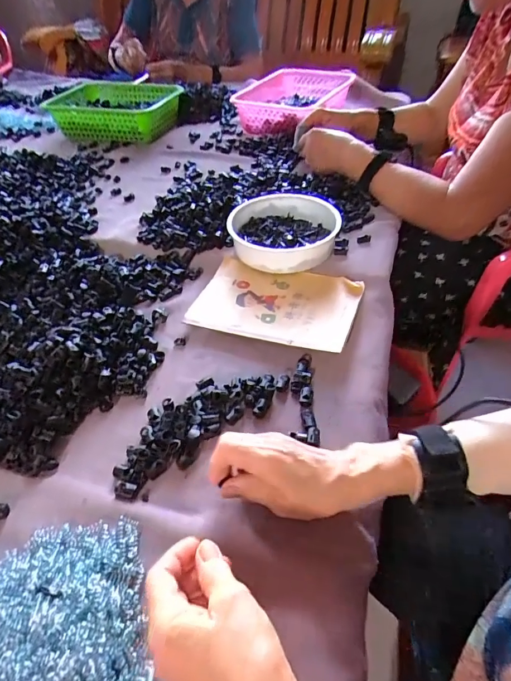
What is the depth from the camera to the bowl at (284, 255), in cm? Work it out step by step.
Edges: (226, 227), (341, 227)
Real span across the view ≈ 17.4 cm
Span in the image = 341 − 226 = 115 px
Focal length ≈ 410 px
Depth = focal length × real span ÷ span in the image = 410 × 17.4 ÷ 115 = 62.0 cm
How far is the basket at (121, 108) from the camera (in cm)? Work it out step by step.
Edges: (42, 107), (178, 110)
Real span across the view ≈ 33.1 cm
Span in the image = √((178 − 42)² + (110 − 107)²) = 136 px
Depth = focal length × real span ÷ span in the image = 410 × 33.1 ÷ 136 = 99.8 cm
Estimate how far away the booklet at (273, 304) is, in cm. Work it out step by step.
Edges: (202, 290), (354, 319)
Real span across the view ≈ 20.3 cm
Span in the image = √((354 − 202)² + (319 − 290)²) = 155 px
Depth = focal length × real span ÷ span in the image = 410 × 20.3 ÷ 155 = 53.7 cm
